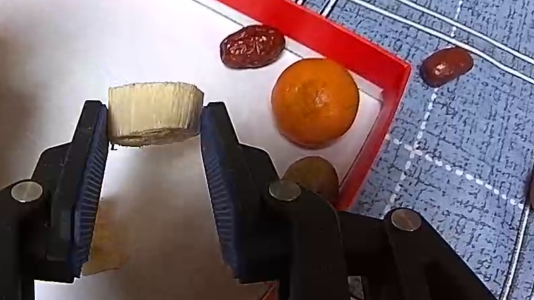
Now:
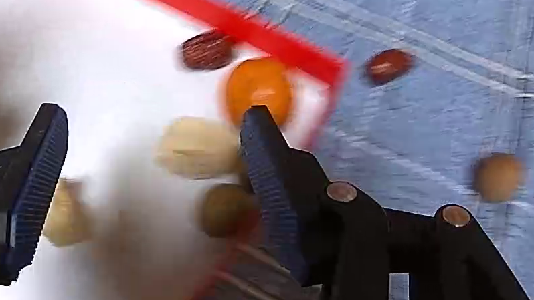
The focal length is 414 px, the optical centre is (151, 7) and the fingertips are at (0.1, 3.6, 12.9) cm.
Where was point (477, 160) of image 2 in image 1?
[530, 171]
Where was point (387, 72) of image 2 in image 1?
[444, 73]
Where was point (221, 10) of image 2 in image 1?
[265, 0]
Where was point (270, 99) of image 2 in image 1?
[329, 103]
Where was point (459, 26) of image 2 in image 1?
[510, 24]
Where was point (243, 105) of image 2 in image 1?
[298, 110]
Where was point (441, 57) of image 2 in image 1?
[494, 58]
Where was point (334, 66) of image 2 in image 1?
[390, 66]
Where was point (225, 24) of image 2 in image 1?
[270, 16]
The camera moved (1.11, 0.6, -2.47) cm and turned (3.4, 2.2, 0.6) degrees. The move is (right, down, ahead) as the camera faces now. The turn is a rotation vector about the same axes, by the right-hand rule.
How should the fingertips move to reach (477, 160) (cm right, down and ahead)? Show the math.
Same point in image 1: (530, 171)
Lens distortion: too large to triangulate
Depth by eye: about 14.1 cm
Right of the camera: about 15.5 cm
Down from the camera: about 7.3 cm
From the fingertips = (right, down, depth) - fingertips = (15.5, 7.3, 14.1) - (0.1, 3.6, 12.9) = (15.4, 3.7, 1.2) cm
Between the fingers? no
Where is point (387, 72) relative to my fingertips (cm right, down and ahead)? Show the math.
Same point in image 1: (444, 73)
Lens distortion: too large to triangulate
Depth by eye: about 18.2 cm
Right of the camera: about 11.9 cm
Down from the camera: about 3.3 cm
From the fingertips = (right, down, depth) - fingertips = (11.9, 3.3, 18.2) - (0.1, 3.6, 12.9) = (11.8, -0.3, 5.3) cm
Between the fingers? no
